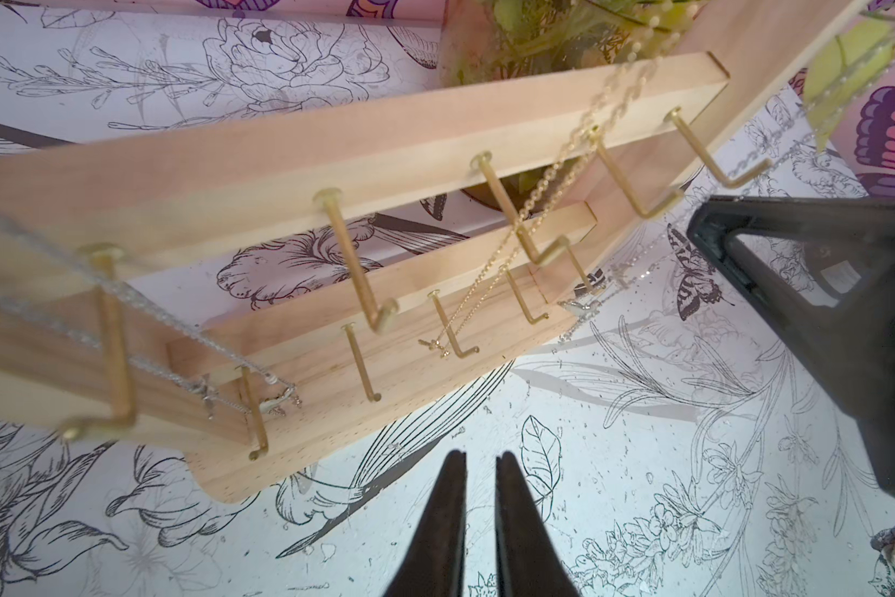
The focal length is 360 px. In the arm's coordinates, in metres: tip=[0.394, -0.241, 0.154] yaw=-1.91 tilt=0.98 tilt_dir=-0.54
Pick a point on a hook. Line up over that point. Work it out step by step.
Hook: pixel (362, 286)
Spot straight below the gripper: (416, 472)
Error right in the image ≈ -0.035 m
Error up in the image ≈ 0.032 m
Image right, in the arm's axes = (cos(yaw), sin(yaw)) = (cos(-1.91), sin(-1.91)) = (-0.333, -0.943)
Image up, in the arm's axes = (-sin(yaw), cos(yaw)) = (0.943, -0.333)
Move = error right × image right + error up × image up = -0.035 × (-0.333, -0.943) + 0.032 × (0.943, -0.333) = (0.042, 0.022) m
Target = tip + move = (0.394, -0.241) + (0.042, 0.022) = (0.436, -0.219) m
Distance to move = √(0.042² + 0.022²) = 0.047 m
Lined up before the move (within 0.02 m)? 0.047 ≥ 0.02, so no
